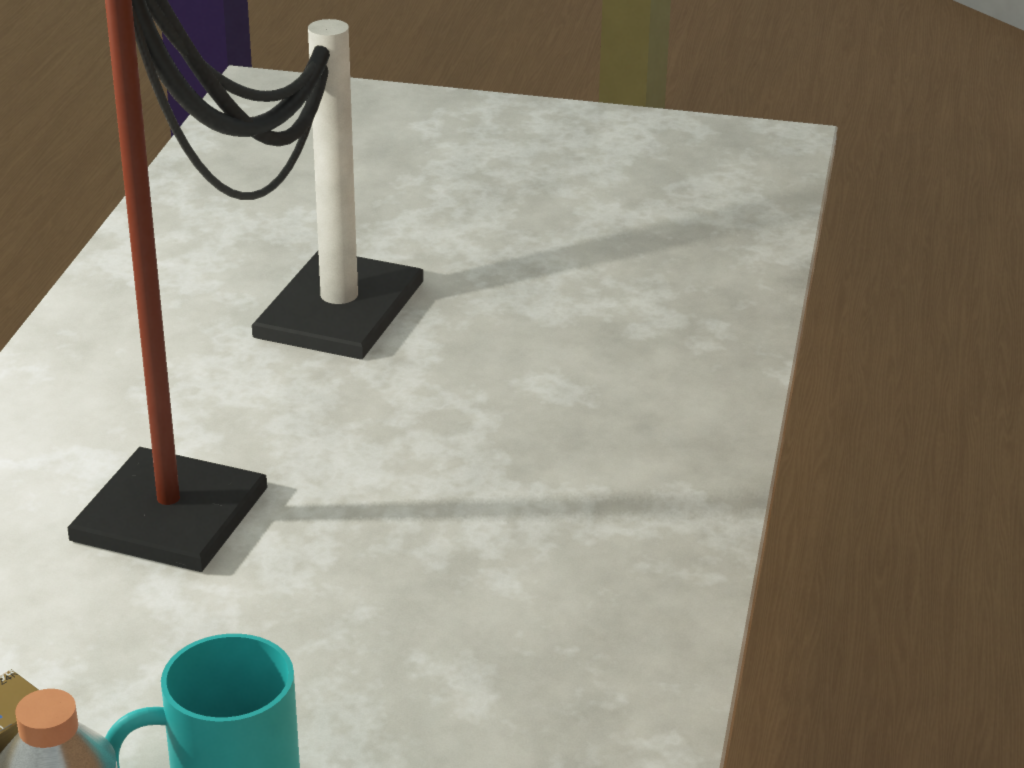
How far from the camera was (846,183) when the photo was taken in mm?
3662

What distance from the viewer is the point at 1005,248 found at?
3.47 metres

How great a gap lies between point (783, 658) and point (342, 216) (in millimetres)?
1215

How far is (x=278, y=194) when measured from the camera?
1783 mm

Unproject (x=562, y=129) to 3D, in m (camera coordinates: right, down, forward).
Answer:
(0.047, -0.237, 1.897)

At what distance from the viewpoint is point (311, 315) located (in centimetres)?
158.3

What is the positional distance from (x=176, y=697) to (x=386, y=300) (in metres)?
0.55

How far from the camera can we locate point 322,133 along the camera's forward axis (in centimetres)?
152.0

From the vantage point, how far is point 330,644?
127.9cm

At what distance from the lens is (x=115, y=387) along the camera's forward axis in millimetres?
1522

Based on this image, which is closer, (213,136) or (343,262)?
(343,262)

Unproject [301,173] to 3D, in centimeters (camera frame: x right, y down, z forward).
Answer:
(-18.8, -18.8, 181.7)

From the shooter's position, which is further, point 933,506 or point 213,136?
point 933,506

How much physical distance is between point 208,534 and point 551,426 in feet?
0.91

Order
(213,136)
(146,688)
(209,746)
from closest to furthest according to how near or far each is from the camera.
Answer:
(209,746) → (146,688) → (213,136)

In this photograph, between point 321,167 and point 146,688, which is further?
point 321,167

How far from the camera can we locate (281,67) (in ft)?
13.31

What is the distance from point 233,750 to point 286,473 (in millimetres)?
377

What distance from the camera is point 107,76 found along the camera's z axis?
401.2 centimetres

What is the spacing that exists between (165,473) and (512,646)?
0.27m

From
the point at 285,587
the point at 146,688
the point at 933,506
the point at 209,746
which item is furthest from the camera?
the point at 933,506

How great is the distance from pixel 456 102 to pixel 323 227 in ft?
1.37

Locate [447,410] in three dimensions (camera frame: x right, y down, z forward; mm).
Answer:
(-47, 20, 1501)
